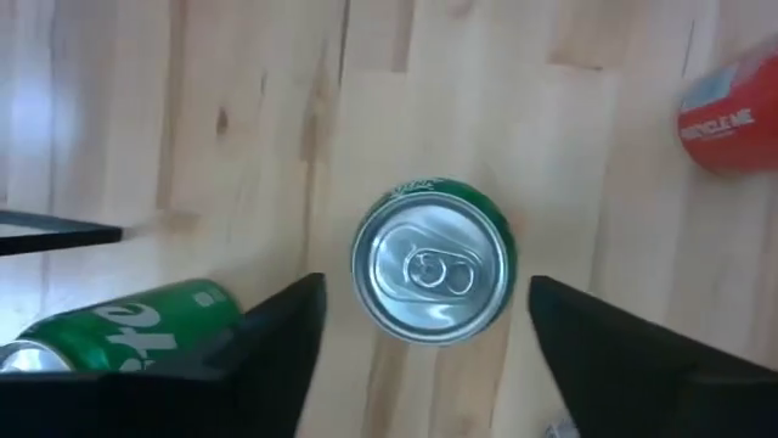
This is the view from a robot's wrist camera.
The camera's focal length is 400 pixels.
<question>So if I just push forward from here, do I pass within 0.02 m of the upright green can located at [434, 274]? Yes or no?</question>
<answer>Yes</answer>
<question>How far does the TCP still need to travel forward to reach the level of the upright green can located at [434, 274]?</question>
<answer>0.026 m</answer>
